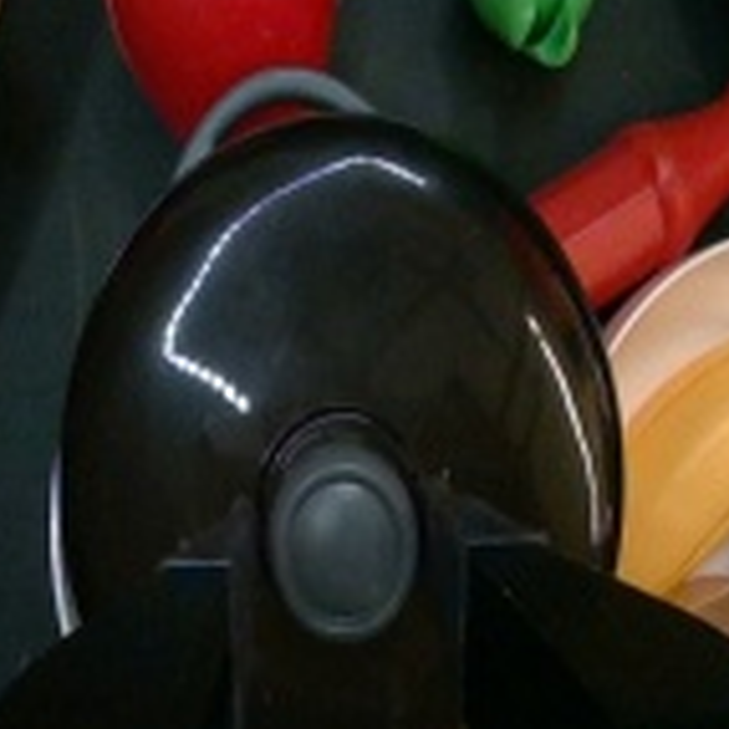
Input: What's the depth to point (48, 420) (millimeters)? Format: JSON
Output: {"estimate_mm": 211}
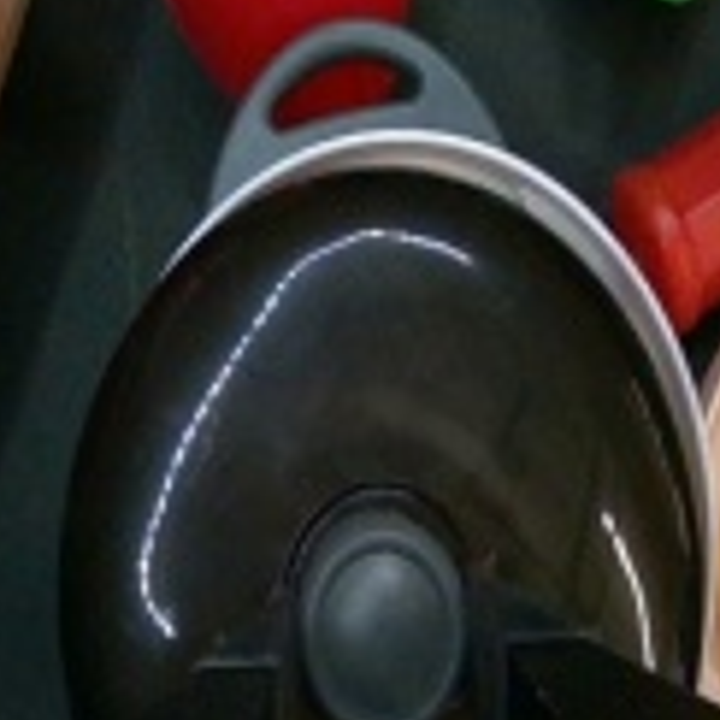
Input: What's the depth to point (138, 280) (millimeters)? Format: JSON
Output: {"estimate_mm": 223}
